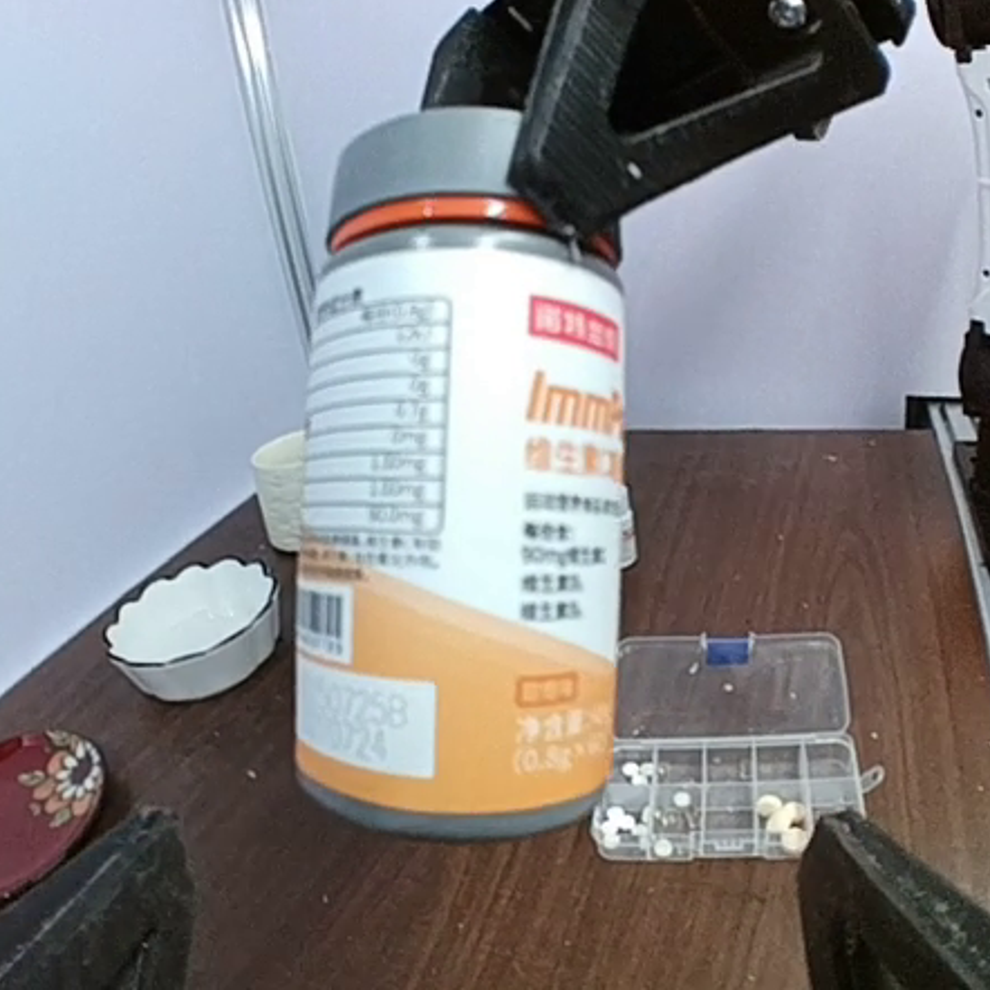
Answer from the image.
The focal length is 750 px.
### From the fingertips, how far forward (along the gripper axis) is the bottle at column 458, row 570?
About 0.7 in.

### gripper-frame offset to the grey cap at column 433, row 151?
Left by 0.4 in, up by 3.4 in, forward by 1.8 in.

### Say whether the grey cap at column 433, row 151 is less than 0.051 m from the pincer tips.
no

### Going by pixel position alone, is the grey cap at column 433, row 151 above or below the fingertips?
Above.

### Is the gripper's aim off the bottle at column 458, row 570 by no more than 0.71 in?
no

